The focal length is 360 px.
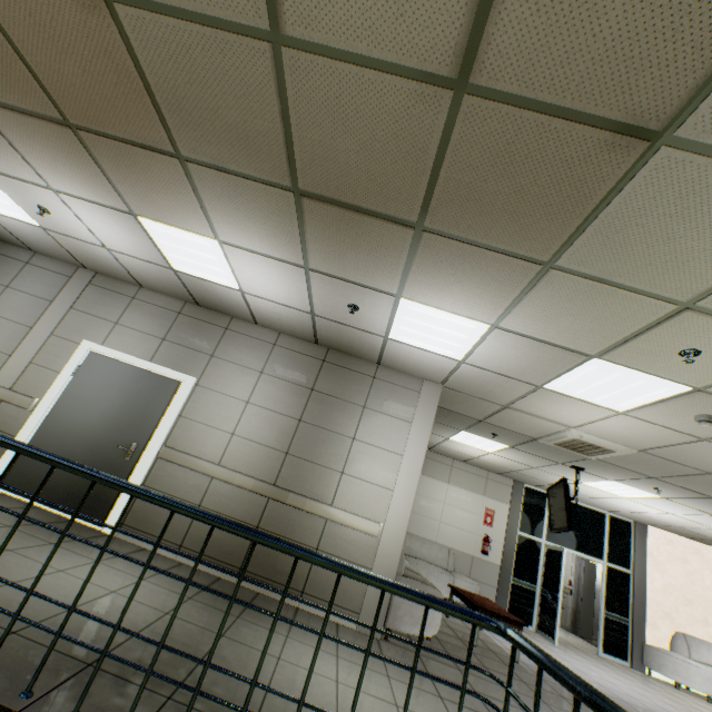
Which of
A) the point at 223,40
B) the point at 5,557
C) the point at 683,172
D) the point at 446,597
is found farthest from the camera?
the point at 446,597

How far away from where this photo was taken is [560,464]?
23.3 feet

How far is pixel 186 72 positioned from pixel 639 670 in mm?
13331

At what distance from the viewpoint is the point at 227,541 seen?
451cm

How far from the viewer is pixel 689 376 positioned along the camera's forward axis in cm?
329

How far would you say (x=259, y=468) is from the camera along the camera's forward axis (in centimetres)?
486

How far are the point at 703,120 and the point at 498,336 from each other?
7.46ft

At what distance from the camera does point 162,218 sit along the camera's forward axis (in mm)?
3760

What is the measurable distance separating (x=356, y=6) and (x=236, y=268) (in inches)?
118

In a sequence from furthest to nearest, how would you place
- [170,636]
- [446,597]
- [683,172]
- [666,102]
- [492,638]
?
[446,597]
[492,638]
[170,636]
[683,172]
[666,102]

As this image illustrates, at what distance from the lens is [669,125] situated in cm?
167

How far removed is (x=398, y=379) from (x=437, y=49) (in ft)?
13.7

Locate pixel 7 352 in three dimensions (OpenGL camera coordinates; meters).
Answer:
(-5.19, 0.06, -5.29)

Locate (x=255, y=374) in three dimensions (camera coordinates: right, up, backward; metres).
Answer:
(-1.51, -0.28, -5.36)

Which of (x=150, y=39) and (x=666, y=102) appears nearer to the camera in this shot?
(x=666, y=102)

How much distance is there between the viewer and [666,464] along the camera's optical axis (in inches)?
210

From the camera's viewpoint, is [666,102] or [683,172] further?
[683,172]

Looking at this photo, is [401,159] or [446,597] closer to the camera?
[401,159]

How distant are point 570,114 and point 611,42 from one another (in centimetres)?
30

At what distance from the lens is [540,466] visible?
25.6 ft

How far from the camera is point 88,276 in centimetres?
581

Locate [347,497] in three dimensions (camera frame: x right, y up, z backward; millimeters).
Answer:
(-112, -1900, -4770)

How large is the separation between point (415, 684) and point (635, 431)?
3974 mm
